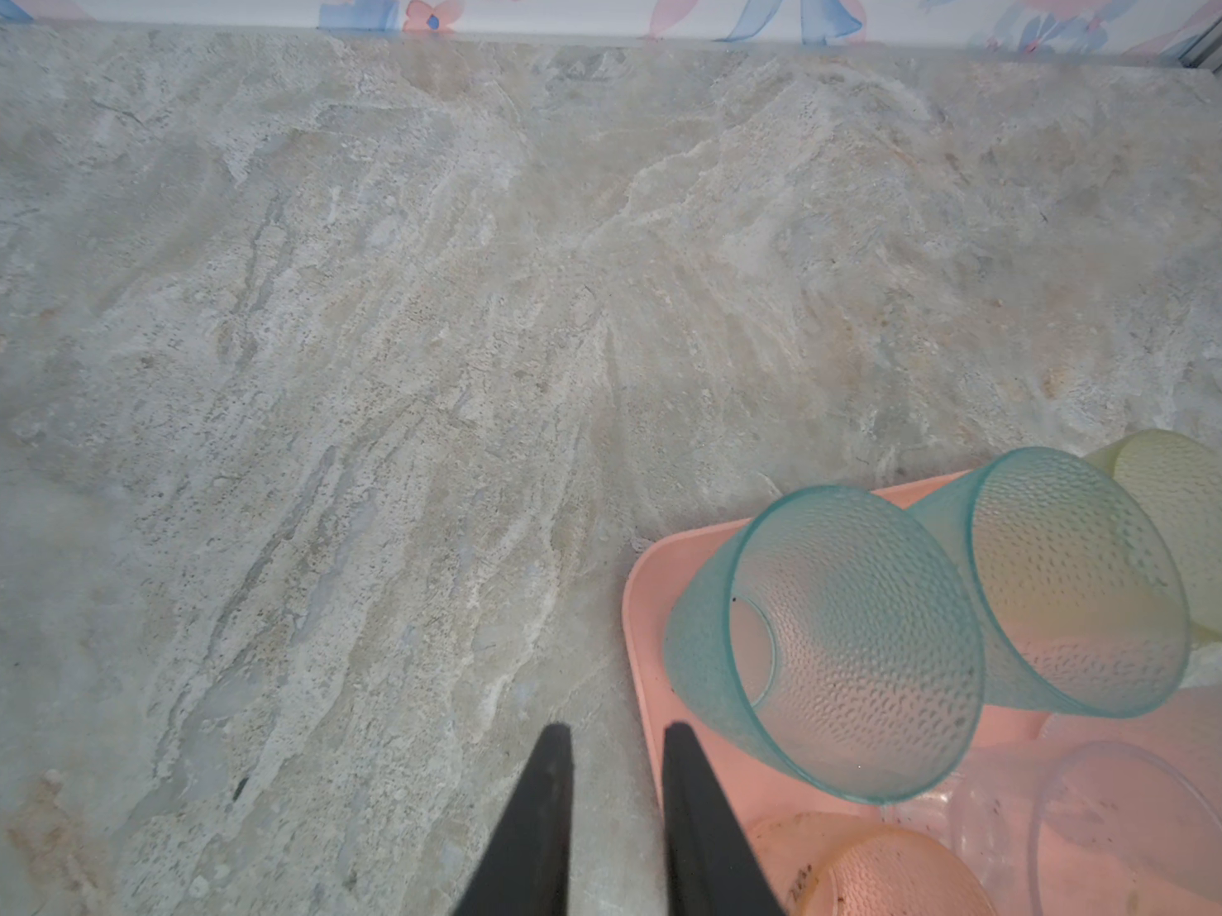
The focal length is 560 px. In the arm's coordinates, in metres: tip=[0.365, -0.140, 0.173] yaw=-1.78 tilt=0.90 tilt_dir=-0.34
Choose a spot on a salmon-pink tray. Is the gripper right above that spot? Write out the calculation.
Salmon-pink tray: pixel (765, 794)
Going straight down, the gripper lands at: (554, 723)
Error right in the picture ≈ 0.092 m
Error up in the picture ≈ -0.027 m
Picture right, in the arm's axes = (cos(yaw), sin(yaw)) = (cos(-1.78), sin(-1.78)) = (-0.208, -0.978)
Picture up, in the arm's axes = (-sin(yaw), cos(yaw)) = (0.978, -0.208)
Move = error right × picture right + error up × picture up = 0.092 × (-0.208, -0.978) + (-0.027) × (0.978, -0.208) = (-0.046, -0.084) m
New position = tip + move = (0.365, -0.140) + (-0.046, -0.084) = (0.319, -0.224) m
Distance to move = √((-0.046)² + (-0.084)²) = 0.096 m
Lined up (within 0.02 m)? 0.096 ≥ 0.02, so no
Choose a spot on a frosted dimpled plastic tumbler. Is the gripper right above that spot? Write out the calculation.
Frosted dimpled plastic tumbler: pixel (1112, 624)
Going straight down, the gripper lands at: (554, 723)
Error right in the picture ≈ 0.166 m
Error up in the picture ≈ 0.027 m
Picture right, in the arm's axes = (cos(yaw), sin(yaw)) = (cos(-1.78), sin(-1.78)) = (-0.208, -0.978)
Picture up, in the arm's axes = (-sin(yaw), cos(yaw)) = (0.978, -0.208)
Move = error right × picture right + error up × picture up = 0.166 × (-0.208, -0.978) + 0.027 × (0.978, -0.208) = (-0.008, -0.168) m
New position = tip + move = (0.365, -0.140) + (-0.008, -0.168) = (0.357, -0.308) m
Distance to move = √((-0.008)² + (-0.168)²) = 0.168 m
Lined up (within 0.02 m)? 0.168 ≥ 0.02, so no
